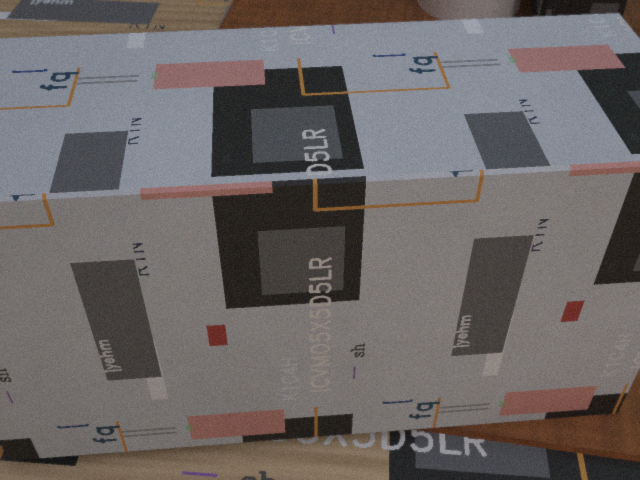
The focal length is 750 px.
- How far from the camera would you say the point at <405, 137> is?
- 0.157 m
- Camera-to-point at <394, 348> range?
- 0.185 m
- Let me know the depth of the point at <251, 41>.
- 0.187 m
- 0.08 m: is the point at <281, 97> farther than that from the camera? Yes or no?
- yes
